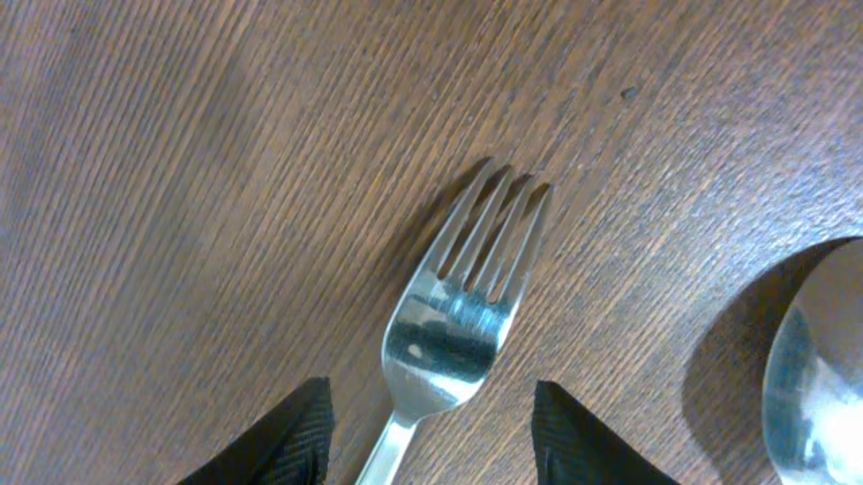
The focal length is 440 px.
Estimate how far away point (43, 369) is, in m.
0.15
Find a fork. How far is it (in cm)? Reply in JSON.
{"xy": [448, 329], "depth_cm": 11.7}
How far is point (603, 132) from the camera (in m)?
0.11
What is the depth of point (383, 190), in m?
0.12
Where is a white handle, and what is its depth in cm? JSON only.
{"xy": [387, 453], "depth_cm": 12.7}
